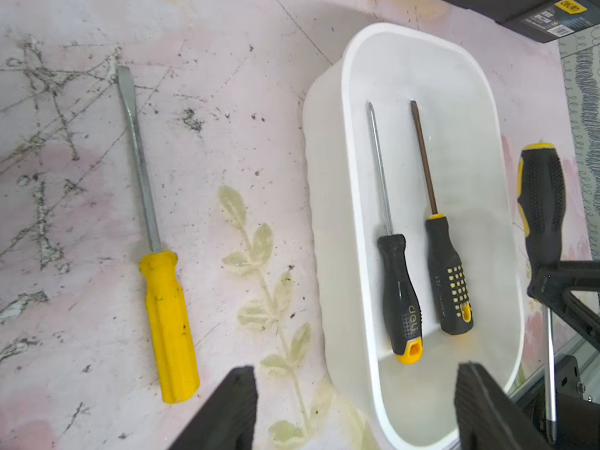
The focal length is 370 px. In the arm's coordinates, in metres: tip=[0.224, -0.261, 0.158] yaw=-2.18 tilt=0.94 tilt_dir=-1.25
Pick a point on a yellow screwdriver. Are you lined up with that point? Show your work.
Yellow screwdriver: at (167, 312)
Going straight down, the gripper lands at: (189, 326)
Offset right in the picture ≈ -0.016 m
Offset up in the picture ≈ 0.009 m
Picture right, in the arm's axes = (cos(yaw), sin(yaw)) = (cos(-2.18), sin(-2.18)) = (-0.572, -0.820)
Picture up, in the arm's axes = (-sin(yaw), cos(yaw)) = (0.820, -0.572)
Move = offset right * picture right + offset up * picture up = -0.016 * (-0.572, -0.820) + 0.009 * (0.820, -0.572) = (0.017, 0.008) m
New position = tip + move = (0.224, -0.261) + (0.017, 0.008) = (0.241, -0.253) m
Distance to move = sqrt(0.017^2 + 0.008^2) = 0.019 m
Lined up (within 0.02 m)? 0.019 < 0.02, so yes
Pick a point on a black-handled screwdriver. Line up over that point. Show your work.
Black-handled screwdriver: at (397, 290)
Going straight down, the gripper lands at: (189, 326)
Offset right in the picture ≈ 0.140 m
Offset up in the picture ≈ 0.015 m
Picture right, in the arm's axes = (cos(yaw), sin(yaw)) = (cos(-2.18), sin(-2.18)) = (-0.572, -0.820)
Picture up, in the arm's axes = (-sin(yaw), cos(yaw)) = (0.820, -0.572)
Move = offset right * picture right + offset up * picture up = 0.140 * (-0.572, -0.820) + 0.015 * (0.820, -0.572) = (-0.068, -0.123) m
New position = tip + move = (0.224, -0.261) + (-0.068, -0.123) = (0.156, -0.384) m
Distance to move = sqrt((-0.068)^2 + (-0.123)^2) = 0.141 m
Lined up to begin with (within 0.02 m)? 0.141 >= 0.02, so no
